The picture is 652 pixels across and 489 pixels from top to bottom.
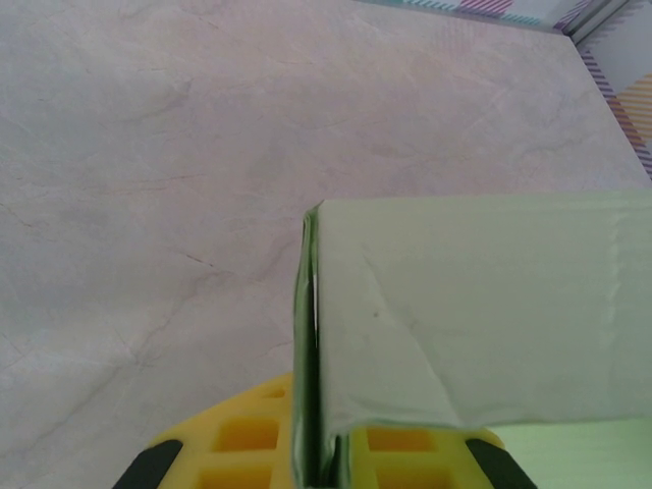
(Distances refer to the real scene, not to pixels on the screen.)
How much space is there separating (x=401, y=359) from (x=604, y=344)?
0.111 ft

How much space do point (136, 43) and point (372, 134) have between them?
0.652 feet

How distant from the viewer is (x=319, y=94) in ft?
1.14

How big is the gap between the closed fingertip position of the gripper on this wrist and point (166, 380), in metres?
0.16

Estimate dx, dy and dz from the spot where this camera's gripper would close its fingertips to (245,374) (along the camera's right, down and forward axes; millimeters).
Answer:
(-46, 41, 145)

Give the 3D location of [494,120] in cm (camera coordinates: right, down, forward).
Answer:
(19.1, -13.7, 43.5)

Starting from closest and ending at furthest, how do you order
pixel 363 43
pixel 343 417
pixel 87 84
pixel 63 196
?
pixel 343 417 < pixel 63 196 < pixel 87 84 < pixel 363 43

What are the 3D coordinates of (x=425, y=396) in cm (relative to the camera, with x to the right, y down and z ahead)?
(1.6, 2.3, 6.1)

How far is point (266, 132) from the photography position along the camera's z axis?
30.9 centimetres

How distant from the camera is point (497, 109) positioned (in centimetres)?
44.5

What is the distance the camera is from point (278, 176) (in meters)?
0.30

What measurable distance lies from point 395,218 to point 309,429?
0.131 ft

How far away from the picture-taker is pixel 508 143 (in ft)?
1.41

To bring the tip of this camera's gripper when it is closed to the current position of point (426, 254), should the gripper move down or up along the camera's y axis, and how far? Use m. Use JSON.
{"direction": "up", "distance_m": 0.034}

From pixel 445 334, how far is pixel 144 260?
215 mm

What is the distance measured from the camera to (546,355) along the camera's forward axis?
0.209ft

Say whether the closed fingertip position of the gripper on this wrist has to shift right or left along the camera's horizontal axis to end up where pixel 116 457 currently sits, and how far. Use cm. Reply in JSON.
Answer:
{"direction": "left", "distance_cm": 10.3}

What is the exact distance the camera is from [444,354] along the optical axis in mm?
64

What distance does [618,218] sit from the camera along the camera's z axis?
75 mm

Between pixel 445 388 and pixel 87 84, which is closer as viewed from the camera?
pixel 445 388

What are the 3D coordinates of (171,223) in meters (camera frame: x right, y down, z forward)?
(-0.095, -0.014, 0.254)

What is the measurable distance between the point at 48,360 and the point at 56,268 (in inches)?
1.95

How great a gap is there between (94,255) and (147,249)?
0.094 ft

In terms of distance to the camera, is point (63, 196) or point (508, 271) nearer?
point (508, 271)

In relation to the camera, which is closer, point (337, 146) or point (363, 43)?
point (337, 146)

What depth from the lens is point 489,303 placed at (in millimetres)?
68

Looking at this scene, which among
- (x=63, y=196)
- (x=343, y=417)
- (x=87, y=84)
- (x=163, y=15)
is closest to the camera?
(x=343, y=417)
